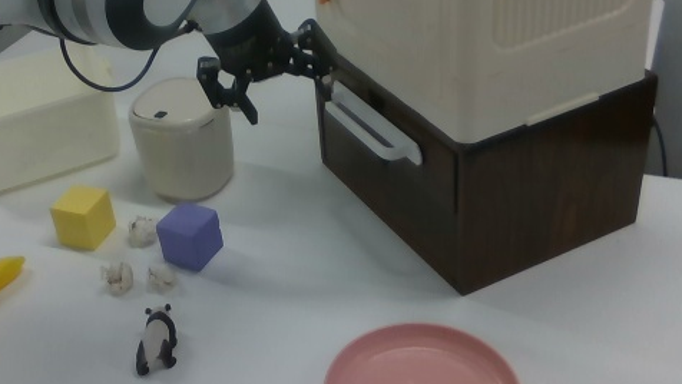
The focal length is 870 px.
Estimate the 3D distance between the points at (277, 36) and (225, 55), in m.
0.057
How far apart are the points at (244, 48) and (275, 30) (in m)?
0.040
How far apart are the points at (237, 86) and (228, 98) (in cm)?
3.1
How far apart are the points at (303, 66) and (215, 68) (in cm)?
9.5
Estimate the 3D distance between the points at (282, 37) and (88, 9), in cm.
23.7
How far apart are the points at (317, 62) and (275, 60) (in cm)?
5.5
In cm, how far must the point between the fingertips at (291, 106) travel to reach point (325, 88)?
5.3
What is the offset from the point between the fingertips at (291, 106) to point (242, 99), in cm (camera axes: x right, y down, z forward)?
-5.6, -0.7, -1.1
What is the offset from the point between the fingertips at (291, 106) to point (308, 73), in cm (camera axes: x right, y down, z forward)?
1.4, -3.2, -5.8
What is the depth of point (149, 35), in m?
0.759
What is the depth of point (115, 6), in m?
0.735
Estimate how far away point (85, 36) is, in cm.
78.9
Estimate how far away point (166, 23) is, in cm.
76.1
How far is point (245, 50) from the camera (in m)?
0.883
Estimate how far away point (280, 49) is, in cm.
91.5
